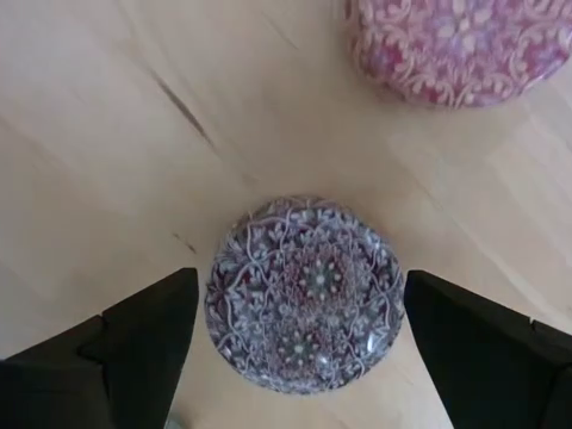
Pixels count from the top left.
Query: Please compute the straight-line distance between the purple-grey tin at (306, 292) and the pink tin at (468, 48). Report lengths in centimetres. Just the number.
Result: 8.2
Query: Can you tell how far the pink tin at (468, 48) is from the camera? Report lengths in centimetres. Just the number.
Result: 10.2
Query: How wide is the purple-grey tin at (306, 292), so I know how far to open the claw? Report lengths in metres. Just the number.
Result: 0.063
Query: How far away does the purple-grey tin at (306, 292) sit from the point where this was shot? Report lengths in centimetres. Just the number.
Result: 11.9
